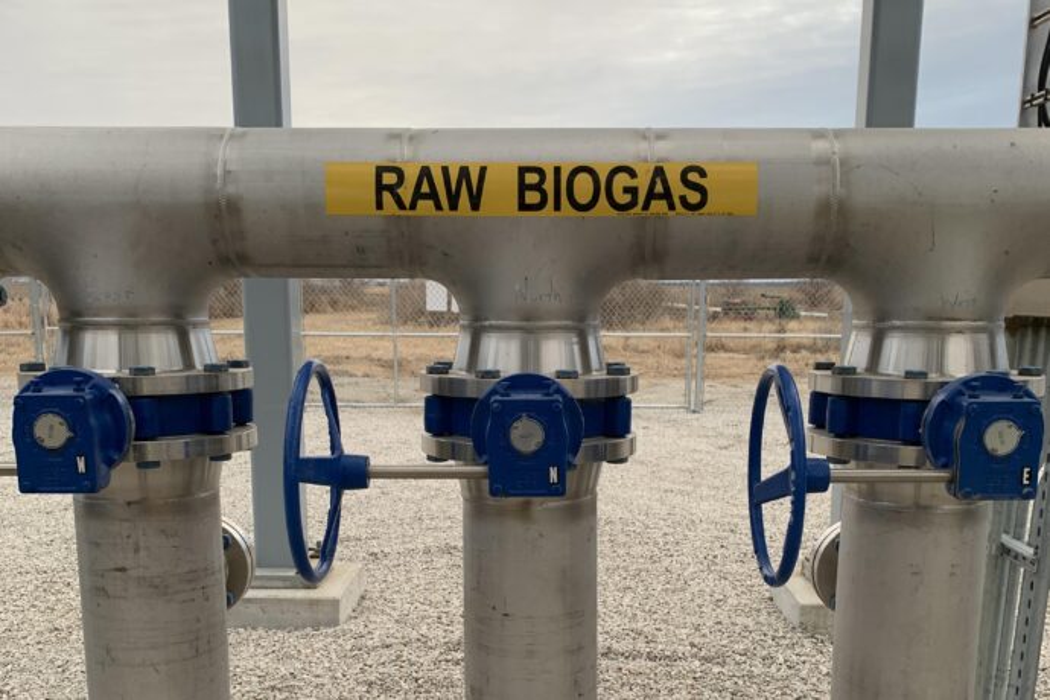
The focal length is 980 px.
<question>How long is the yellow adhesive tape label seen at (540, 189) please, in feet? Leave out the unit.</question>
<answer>2.3</answer>
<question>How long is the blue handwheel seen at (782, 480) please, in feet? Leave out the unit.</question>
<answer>1.1</answer>
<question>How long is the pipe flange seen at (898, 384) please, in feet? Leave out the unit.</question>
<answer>1.3</answer>
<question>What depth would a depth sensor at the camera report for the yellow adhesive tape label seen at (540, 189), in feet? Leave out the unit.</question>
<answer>5.3</answer>
